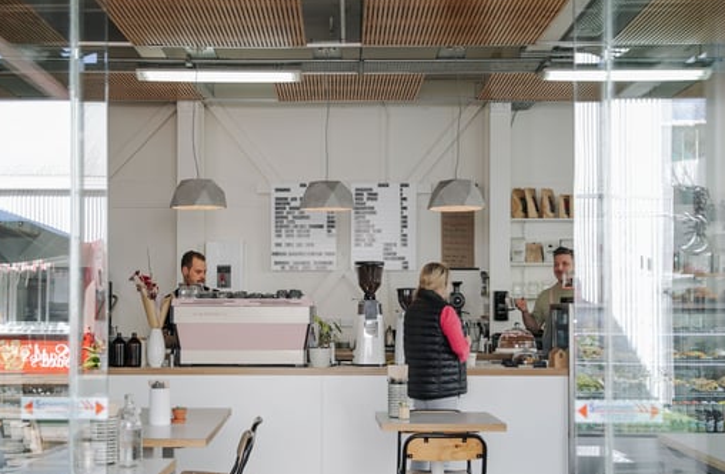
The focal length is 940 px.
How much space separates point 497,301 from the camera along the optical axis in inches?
377

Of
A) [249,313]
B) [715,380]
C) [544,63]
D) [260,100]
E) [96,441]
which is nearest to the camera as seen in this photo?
[715,380]

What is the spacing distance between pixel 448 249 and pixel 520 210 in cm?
83

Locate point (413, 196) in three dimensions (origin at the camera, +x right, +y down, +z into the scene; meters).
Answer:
(0.52, -0.42, 9.81)

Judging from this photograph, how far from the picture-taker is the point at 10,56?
2.52 metres

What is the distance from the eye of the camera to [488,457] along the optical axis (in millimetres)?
6646

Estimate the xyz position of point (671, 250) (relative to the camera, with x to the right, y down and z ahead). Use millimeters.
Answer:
(854, 38, 2633)

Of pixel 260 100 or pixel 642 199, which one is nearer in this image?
pixel 642 199

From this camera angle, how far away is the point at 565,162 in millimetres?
9902

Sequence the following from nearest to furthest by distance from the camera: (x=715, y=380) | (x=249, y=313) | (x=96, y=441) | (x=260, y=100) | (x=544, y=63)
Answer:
(x=715, y=380) → (x=96, y=441) → (x=249, y=313) → (x=544, y=63) → (x=260, y=100)

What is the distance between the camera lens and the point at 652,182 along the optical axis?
2.64 metres

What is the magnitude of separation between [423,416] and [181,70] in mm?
3646

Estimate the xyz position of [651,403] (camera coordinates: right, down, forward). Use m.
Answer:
(0.80, 0.46, 2.64)

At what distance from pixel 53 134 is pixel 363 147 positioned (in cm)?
749

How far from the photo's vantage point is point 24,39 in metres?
2.55

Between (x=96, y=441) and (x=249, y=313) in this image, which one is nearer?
(x=96, y=441)

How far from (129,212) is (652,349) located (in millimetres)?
7925

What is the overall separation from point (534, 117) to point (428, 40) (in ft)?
11.1

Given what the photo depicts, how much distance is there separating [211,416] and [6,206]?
2.97 meters

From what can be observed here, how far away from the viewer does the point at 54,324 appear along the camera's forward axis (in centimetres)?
248

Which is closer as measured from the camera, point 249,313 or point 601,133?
point 601,133

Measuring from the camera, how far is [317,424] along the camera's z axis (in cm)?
663

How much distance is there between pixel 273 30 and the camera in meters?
6.60
